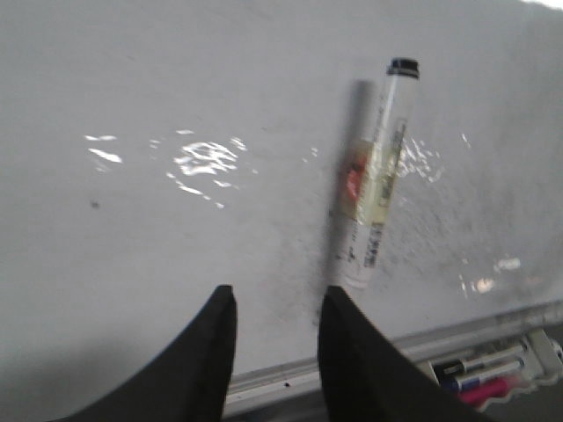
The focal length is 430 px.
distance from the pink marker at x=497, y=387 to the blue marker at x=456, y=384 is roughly 0.057 m
